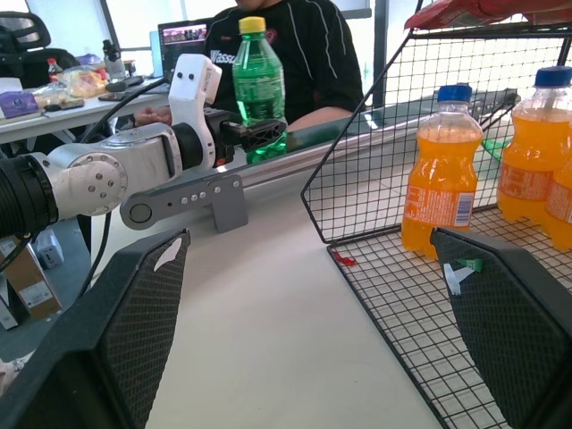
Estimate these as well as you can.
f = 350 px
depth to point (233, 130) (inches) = 15
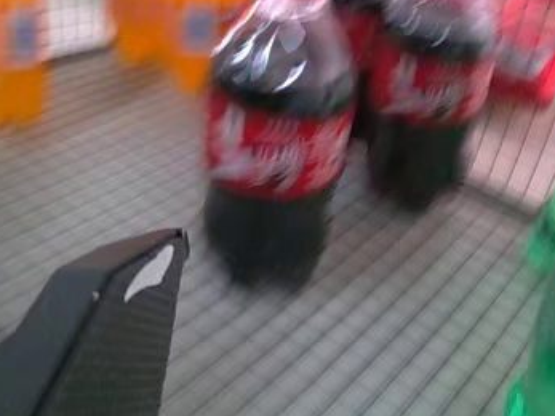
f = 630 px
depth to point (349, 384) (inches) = 10
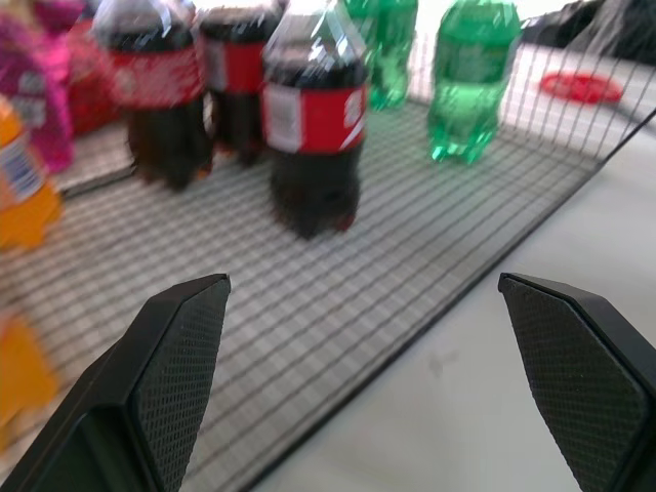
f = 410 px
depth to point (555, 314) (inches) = 3
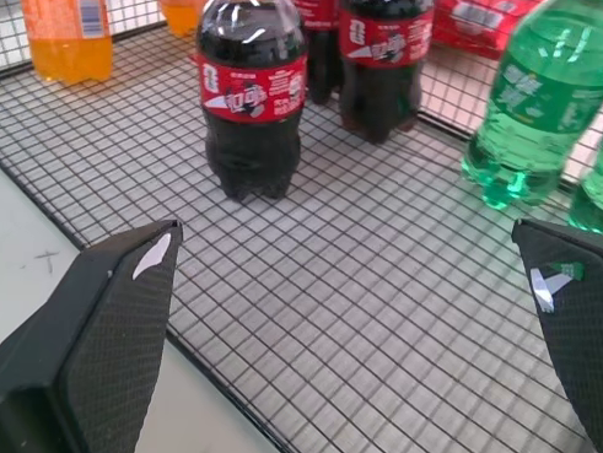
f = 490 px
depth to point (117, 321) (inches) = 3
